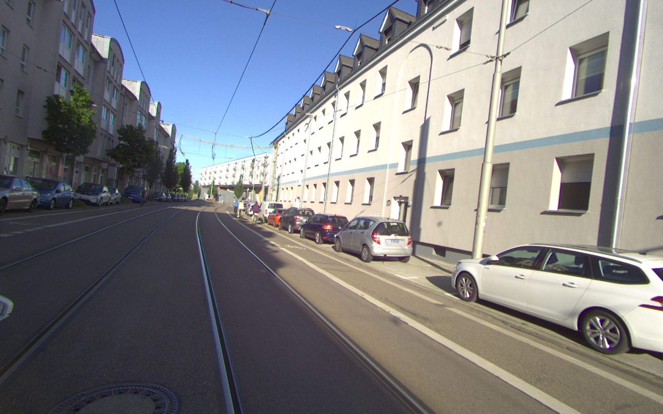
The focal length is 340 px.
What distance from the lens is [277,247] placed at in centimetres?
1276

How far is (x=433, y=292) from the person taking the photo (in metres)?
8.31

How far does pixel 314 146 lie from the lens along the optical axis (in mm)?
30800

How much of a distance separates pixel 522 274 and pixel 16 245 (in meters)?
10.5

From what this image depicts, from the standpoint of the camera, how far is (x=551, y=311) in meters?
5.78

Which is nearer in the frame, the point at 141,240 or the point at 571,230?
the point at 571,230

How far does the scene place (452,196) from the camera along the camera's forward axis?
14109 millimetres

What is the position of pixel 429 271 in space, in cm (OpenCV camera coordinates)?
(311, 173, 1104)

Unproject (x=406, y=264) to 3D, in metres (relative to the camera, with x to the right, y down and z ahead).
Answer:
(2.65, 1.67, 12.36)

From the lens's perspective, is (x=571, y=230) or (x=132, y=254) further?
(x=571, y=230)

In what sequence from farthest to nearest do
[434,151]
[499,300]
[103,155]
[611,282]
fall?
[103,155] > [434,151] > [499,300] > [611,282]

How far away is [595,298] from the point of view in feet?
17.0

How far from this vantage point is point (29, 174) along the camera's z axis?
24481mm

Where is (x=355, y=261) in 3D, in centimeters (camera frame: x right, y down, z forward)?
(79, 157, 1230)

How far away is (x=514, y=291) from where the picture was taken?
6.45 meters

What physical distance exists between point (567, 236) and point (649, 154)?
2526 mm

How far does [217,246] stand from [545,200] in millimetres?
10017

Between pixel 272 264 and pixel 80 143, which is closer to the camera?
pixel 272 264

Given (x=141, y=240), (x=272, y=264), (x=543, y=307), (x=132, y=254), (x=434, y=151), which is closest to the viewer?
(x=543, y=307)

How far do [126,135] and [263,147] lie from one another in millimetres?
13931

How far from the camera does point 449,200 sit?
14.2 meters

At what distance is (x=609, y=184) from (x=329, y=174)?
1888cm

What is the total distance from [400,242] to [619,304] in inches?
291
